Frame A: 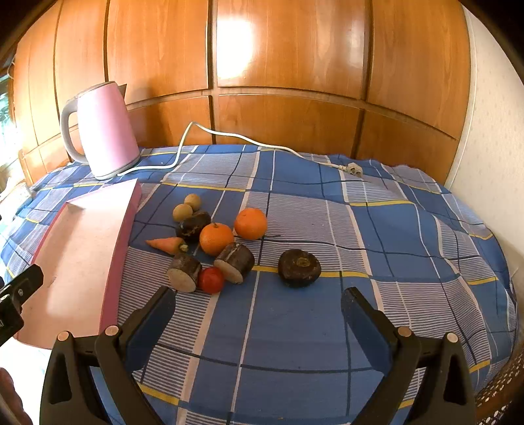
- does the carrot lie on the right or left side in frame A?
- left
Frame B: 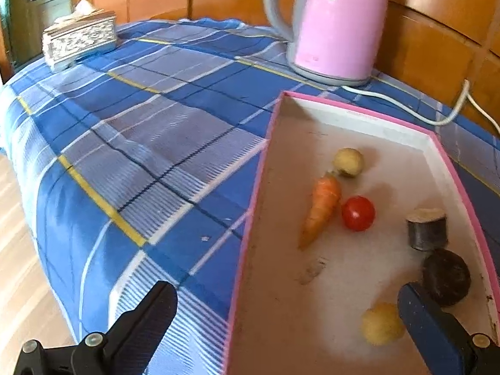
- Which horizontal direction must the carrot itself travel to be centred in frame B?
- left
